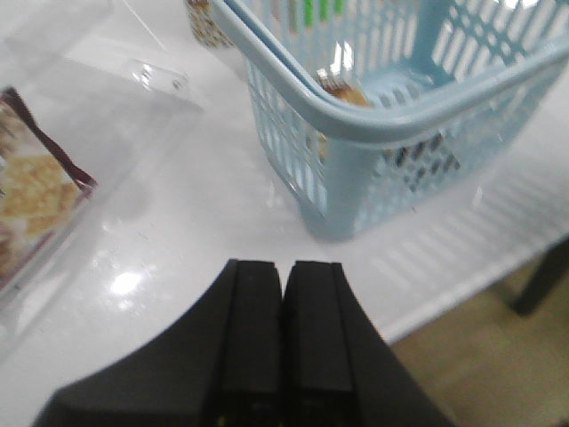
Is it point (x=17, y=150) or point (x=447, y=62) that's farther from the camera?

point (x=447, y=62)

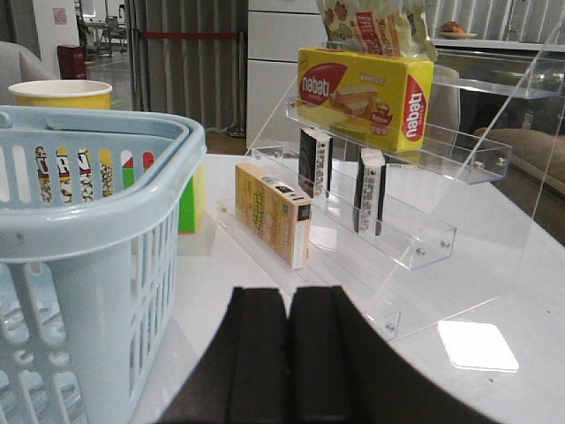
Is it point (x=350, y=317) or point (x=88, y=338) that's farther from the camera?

point (x=88, y=338)

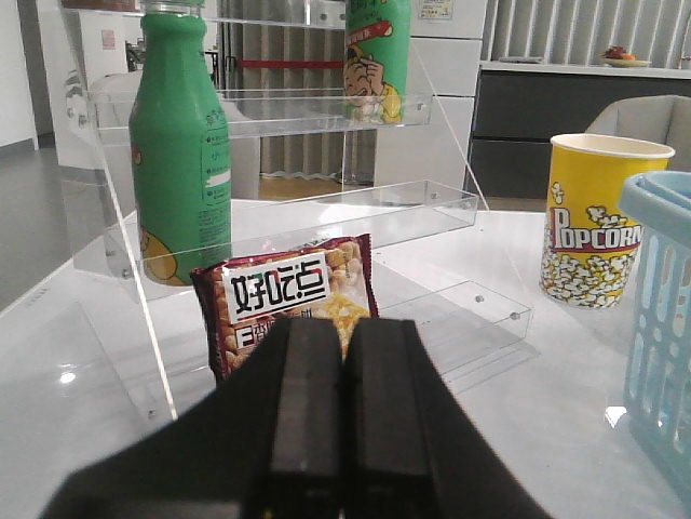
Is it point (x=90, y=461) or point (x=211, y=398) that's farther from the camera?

point (x=90, y=461)

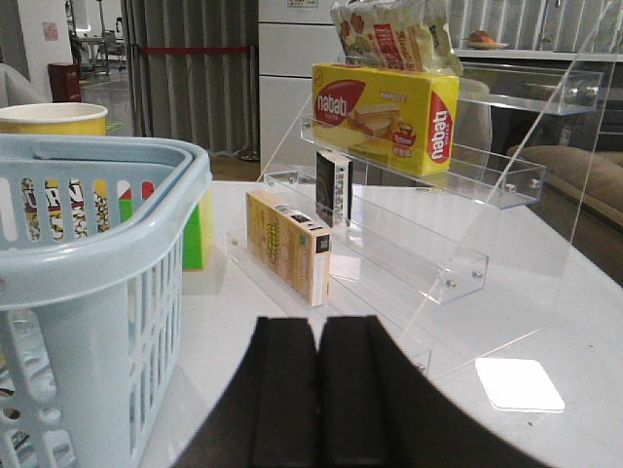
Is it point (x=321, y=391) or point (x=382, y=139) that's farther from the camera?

point (x=382, y=139)

